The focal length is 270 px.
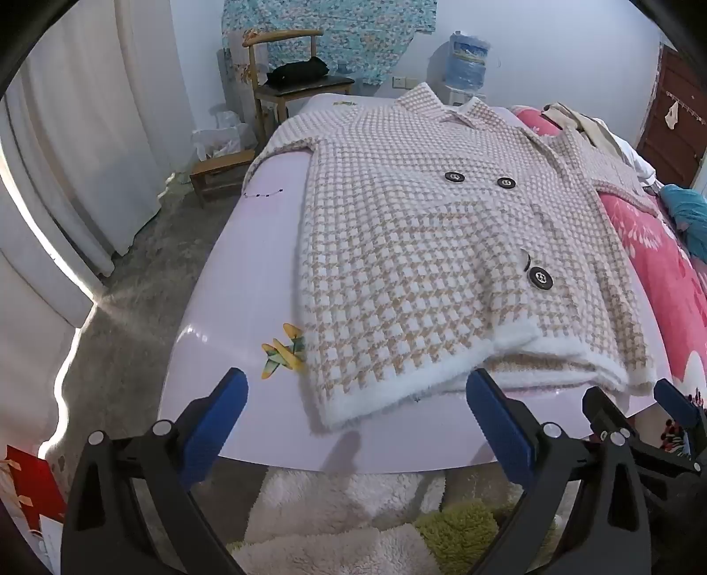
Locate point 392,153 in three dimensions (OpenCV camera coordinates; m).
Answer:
(0.058, -0.208, 0.353)

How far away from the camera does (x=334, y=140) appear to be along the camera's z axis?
0.362 meters

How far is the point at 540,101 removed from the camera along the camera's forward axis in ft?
3.906

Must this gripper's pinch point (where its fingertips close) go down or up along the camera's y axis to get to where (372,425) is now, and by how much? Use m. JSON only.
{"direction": "down", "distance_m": 0.051}

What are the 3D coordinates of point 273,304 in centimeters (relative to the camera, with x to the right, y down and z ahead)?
(-6.6, 0.7, 22.1)

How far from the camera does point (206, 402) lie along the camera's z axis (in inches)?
3.13

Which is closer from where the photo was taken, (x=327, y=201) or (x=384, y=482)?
(x=384, y=482)

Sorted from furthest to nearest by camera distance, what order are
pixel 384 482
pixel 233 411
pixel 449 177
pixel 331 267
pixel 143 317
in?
pixel 143 317, pixel 449 177, pixel 331 267, pixel 384 482, pixel 233 411

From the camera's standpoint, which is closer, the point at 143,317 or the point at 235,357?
the point at 235,357

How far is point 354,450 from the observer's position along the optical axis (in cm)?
16.2

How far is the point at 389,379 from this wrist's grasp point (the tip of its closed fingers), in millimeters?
37

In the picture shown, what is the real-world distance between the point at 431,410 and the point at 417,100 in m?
0.592

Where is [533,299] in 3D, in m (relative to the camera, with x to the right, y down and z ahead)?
(0.155, 0.002, 0.196)

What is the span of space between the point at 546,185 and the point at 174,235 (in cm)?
126.0

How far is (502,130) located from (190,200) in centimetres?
131.1

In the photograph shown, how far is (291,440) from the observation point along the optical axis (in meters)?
0.165

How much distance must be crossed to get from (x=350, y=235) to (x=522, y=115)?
71.7 centimetres

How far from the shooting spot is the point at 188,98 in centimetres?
94.3

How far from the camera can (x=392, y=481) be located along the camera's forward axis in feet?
0.512

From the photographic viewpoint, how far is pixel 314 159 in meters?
0.342

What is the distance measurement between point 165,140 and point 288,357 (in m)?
1.655

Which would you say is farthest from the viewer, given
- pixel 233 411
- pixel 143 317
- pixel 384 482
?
pixel 143 317

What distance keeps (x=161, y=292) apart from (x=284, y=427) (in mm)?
910

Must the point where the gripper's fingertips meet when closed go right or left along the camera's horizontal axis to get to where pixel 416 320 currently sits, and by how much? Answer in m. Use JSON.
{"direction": "right", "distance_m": 0.043}

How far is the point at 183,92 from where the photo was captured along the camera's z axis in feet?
2.938

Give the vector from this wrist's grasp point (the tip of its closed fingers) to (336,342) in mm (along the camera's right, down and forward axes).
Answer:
(-10, -4, 50)

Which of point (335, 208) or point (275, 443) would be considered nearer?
point (275, 443)
